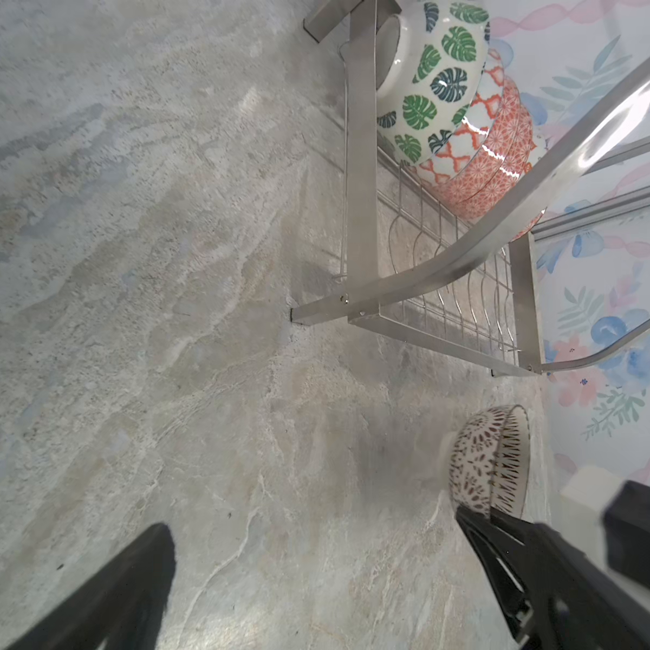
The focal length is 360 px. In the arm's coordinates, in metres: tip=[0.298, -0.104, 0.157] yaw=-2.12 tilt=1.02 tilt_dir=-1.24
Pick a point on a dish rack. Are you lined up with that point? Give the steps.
Dish rack: pixel (435, 276)
Spot straight below the gripper: (146, 489)
Offset right in the picture ≈ 0.093 m
Offset up in the picture ≈ 0.104 m
Picture right, in the arm's axes = (cos(yaw), sin(yaw)) = (cos(-2.12), sin(-2.12)) = (-0.522, -0.853)
Picture up, in the arm's axes = (-sin(yaw), cos(yaw)) = (0.853, -0.522)
Move = offset right × picture right + offset up × picture up = 0.093 × (-0.522, -0.853) + 0.104 × (0.853, -0.522) = (0.040, -0.134) m
New position = tip + move = (0.298, -0.104) + (0.040, -0.134) = (0.338, -0.238) m
Length of the move = √(0.040² + (-0.134)²) = 0.140 m
Lined up (within 0.02 m)? 0.140 ≥ 0.02, so no
